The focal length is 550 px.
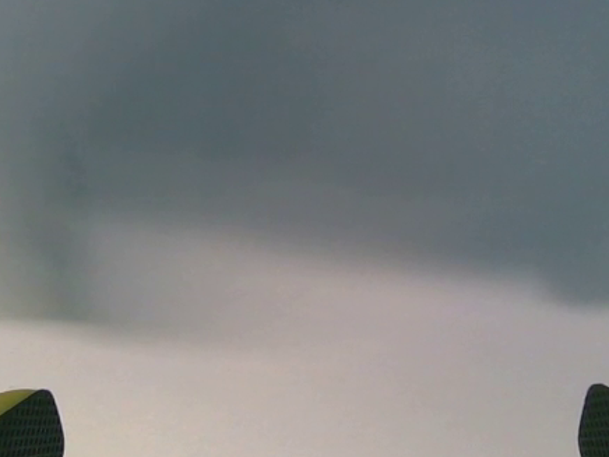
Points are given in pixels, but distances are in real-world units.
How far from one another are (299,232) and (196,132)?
0.091 feet

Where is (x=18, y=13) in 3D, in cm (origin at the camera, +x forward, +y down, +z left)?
(9.6, -3.8, 5.1)

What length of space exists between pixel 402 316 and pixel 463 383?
0.85 inches

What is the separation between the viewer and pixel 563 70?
99 mm

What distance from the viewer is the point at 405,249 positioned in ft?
0.361

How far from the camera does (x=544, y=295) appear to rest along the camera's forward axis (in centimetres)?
11.3

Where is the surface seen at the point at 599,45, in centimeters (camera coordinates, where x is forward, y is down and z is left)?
(9.8, -3.4, -5.4)

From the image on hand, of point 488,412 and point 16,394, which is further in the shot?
point 488,412

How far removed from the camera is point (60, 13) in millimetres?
96

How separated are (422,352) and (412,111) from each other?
0.051 metres

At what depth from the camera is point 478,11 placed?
9.6 centimetres

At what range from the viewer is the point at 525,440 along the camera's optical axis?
0.409 ft

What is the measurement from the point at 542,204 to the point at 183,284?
0.242 ft

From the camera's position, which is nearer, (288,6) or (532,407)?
(288,6)

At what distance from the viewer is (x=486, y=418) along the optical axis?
0.402 feet

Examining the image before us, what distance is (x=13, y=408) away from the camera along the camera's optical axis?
0.082 metres

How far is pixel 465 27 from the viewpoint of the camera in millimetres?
97

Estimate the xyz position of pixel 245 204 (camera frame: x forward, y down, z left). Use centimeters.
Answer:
(10.7, -0.5, 1.2)

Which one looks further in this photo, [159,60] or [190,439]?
[190,439]

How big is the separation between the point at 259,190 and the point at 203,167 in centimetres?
1.2
